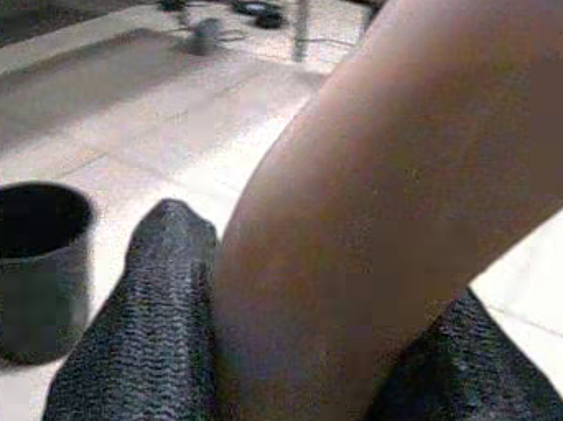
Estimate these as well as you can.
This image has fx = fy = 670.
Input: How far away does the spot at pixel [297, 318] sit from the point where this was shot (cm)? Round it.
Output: 6
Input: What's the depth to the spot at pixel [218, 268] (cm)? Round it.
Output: 7
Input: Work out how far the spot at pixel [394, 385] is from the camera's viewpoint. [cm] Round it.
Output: 7
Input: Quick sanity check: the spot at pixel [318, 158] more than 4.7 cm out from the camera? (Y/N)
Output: Y
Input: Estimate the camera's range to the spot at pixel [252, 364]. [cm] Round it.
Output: 7
